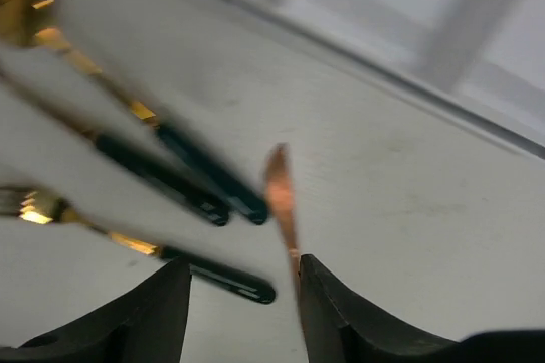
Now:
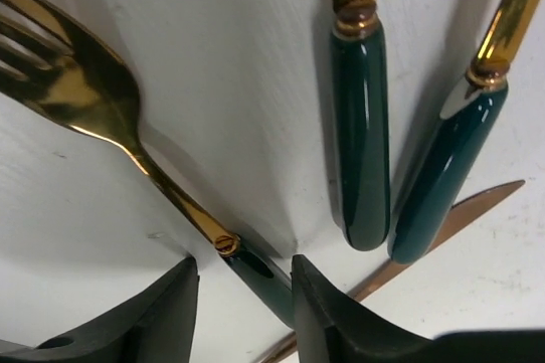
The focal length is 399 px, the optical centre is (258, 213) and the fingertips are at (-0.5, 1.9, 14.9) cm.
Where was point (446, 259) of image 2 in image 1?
[323, 210]
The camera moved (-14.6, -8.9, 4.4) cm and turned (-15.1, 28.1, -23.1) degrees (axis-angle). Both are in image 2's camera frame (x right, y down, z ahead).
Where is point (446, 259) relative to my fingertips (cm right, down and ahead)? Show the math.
In image 1: (323, 210)
Lens distortion: small
Corrected for the turn = (323, 210) rotated by (15.1, -28.1, 23.1) degrees = (144, 87)
Shift in x = 144 - 446 = -302 px
Pixels from centre = 144 - 258 = -114 px
Depth = (focal length × move right - pixels from centre × move ahead) / shift = (399 × (-14.6) - (-114) × 4.4) / (-302) = (-5825.4 - (-501.6)) / (-302) = -5323.8 / (-302) = 17.6 cm
Right of the camera = (x - centre x) × depth / focal length = (446 - 258) × 17.6 / 399 = 8.3 cm
Down from the camera = (y - centre y) × depth / focal length = (259 - 213) × 17.6 / 399 = 2.0 cm
From the fingertips = (right, down, depth) - fingertips = (8.3, 2.0, 17.6) - (-0.5, 1.9, 14.9) = (8.8, 0.1, 2.7) cm
Would the fingertips close on that exact spot? no
